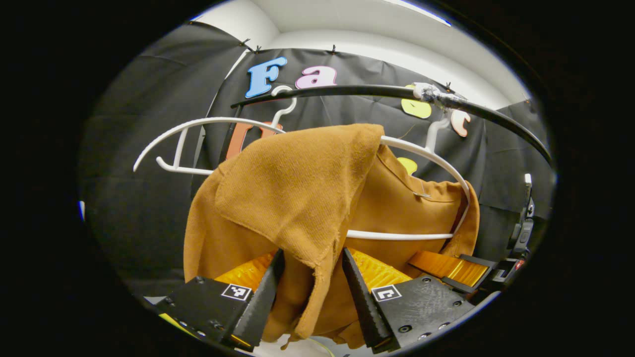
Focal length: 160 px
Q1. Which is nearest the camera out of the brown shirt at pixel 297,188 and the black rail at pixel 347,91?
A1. brown shirt

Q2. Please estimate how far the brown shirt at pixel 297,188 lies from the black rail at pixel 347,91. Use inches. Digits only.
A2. 5.7

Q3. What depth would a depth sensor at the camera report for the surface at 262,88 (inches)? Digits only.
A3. 23.6

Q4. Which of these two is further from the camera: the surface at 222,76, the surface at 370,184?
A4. surface at 222,76

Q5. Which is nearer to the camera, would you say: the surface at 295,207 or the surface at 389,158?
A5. surface at 295,207

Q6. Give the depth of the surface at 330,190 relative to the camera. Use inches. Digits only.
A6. 3.3

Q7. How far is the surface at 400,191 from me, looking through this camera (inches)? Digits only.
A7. 4.7

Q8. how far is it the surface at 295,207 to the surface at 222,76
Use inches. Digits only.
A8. 37.5

